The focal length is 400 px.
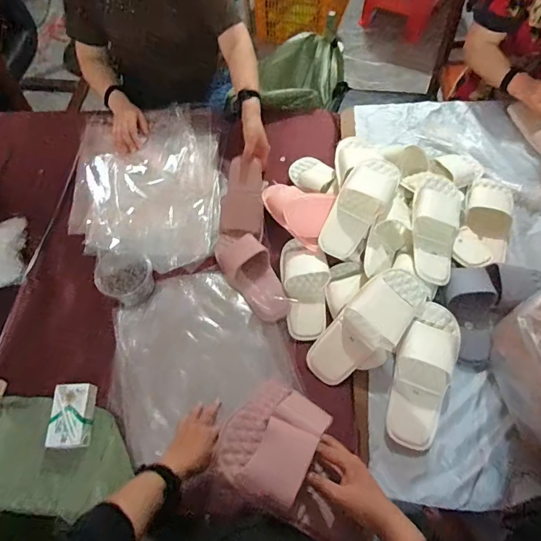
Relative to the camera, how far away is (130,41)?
1066 millimetres

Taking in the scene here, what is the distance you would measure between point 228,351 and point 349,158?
489mm

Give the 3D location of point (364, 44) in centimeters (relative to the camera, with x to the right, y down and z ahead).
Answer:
(47.7, -114.7, 203.6)

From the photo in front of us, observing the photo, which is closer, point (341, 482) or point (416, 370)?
point (341, 482)

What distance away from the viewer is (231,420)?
0.542 metres

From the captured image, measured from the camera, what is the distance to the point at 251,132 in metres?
0.937

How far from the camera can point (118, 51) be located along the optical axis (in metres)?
1.079

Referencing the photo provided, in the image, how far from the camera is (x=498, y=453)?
0.684 meters

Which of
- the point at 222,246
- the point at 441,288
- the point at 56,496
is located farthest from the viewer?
the point at 222,246

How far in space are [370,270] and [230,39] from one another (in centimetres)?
65.9

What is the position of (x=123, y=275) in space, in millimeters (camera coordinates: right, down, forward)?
(-305, 11, 830)

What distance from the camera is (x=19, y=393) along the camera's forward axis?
77.1cm

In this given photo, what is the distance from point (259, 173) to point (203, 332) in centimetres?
39.1

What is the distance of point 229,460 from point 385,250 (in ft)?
1.686

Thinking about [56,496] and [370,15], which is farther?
[370,15]

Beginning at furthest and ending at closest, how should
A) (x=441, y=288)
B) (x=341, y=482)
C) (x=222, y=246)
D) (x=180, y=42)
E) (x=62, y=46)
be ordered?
(x=62, y=46) > (x=180, y=42) > (x=222, y=246) > (x=441, y=288) > (x=341, y=482)

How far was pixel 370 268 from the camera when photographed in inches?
31.65

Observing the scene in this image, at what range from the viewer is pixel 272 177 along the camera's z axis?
98.9cm

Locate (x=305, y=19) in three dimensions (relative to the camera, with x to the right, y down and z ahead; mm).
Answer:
(171, -1238, 1978)

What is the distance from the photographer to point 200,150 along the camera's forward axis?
103.3cm

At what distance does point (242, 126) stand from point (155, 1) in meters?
0.401

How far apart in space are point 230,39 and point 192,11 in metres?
0.142

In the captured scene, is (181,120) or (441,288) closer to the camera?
(441,288)
